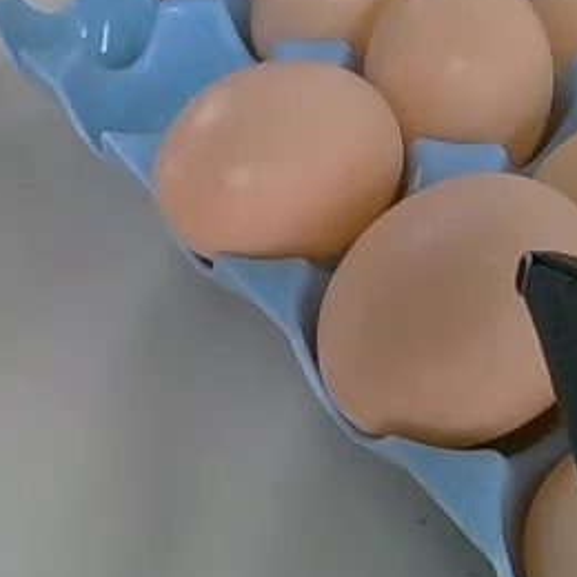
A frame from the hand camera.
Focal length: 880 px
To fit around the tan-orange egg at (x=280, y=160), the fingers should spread 0.044 m.
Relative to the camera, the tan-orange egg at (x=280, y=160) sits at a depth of 0.152 m.
